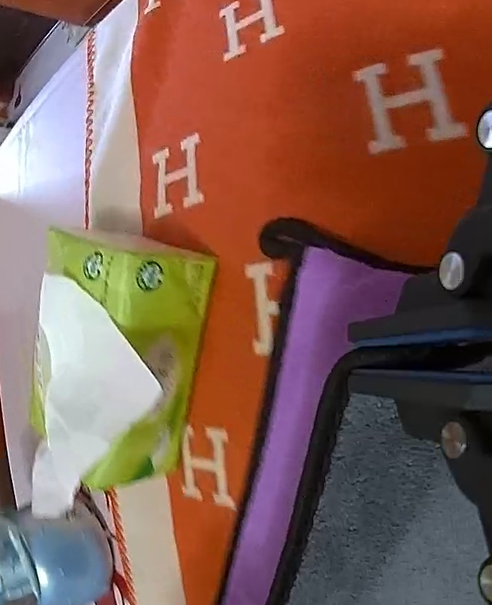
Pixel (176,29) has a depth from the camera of 284 millimetres.
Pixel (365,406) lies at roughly 134 millimetres from the camera.
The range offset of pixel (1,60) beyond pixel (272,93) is 2177 millimetres.
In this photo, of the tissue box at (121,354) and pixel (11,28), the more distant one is pixel (11,28).
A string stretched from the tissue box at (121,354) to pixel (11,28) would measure 2887 millimetres.
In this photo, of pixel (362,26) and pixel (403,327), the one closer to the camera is pixel (403,327).
